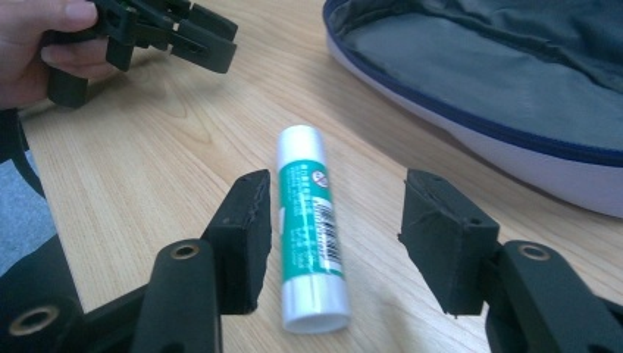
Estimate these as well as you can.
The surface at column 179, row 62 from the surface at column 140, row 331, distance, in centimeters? Approximately 28.7 centimetres.
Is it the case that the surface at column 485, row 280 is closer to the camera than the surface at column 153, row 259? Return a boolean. True
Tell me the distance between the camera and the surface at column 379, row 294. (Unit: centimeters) Approximately 13.2 centimetres.
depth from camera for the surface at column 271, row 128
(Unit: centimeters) Approximately 20.9 centimetres.
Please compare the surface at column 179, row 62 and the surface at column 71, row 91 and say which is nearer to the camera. The surface at column 71, row 91.
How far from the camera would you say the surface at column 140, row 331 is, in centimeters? Approximately 4.8 centimetres.
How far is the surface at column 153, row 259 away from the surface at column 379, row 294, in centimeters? Approximately 11.0 centimetres.
